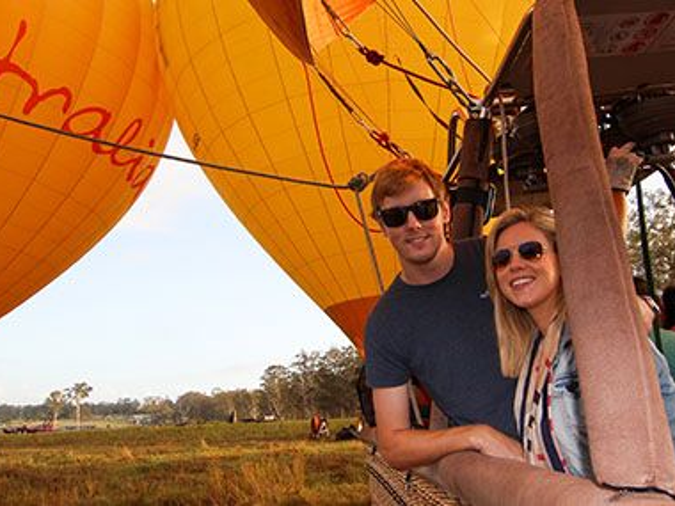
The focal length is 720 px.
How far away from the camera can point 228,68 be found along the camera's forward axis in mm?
9970

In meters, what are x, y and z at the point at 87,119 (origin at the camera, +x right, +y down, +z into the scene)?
(-3.66, -1.95, 10.51)

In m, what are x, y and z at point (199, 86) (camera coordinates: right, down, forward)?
(-1.99, -2.41, 10.38)

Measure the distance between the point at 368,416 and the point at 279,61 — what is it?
751 centimetres

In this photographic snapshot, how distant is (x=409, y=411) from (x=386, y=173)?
75 cm

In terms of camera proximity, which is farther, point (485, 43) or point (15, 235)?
point (15, 235)

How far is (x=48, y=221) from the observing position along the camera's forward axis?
11.4m

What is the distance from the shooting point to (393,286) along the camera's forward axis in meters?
2.26

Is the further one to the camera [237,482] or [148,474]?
[148,474]

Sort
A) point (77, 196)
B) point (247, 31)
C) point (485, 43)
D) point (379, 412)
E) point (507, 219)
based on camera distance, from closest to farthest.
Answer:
point (507, 219), point (379, 412), point (485, 43), point (247, 31), point (77, 196)

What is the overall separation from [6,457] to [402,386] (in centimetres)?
1780

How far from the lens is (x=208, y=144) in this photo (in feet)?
35.5

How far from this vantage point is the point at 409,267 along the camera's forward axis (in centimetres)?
218

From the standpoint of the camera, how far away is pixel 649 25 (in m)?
2.24

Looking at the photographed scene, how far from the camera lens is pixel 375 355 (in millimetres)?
2154

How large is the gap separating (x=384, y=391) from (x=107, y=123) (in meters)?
9.70

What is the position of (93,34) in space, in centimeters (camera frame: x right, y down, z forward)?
(-357, -320, 1049)

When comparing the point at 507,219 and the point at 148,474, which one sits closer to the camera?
the point at 507,219

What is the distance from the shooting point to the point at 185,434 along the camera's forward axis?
32.3m

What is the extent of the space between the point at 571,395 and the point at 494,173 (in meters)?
1.93

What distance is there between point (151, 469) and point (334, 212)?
552 centimetres

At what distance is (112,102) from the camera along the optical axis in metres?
10.9

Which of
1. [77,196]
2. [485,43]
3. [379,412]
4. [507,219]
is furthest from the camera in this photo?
[77,196]
